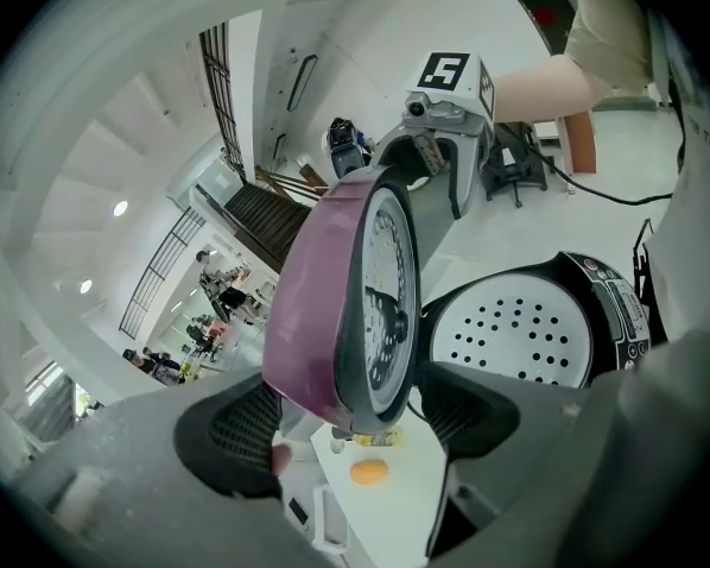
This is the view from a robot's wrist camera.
Range to point column 464, row 188 (feet)?
=> Somewhere near 0.4 feet.
Find the depth of point column 477, row 208. I need it in feet.
=> The depth is 5.2 feet.
Depth-wise, which is further back, point column 319, row 130 or point column 260, row 259?
=> Point column 319, row 130 is deeper.
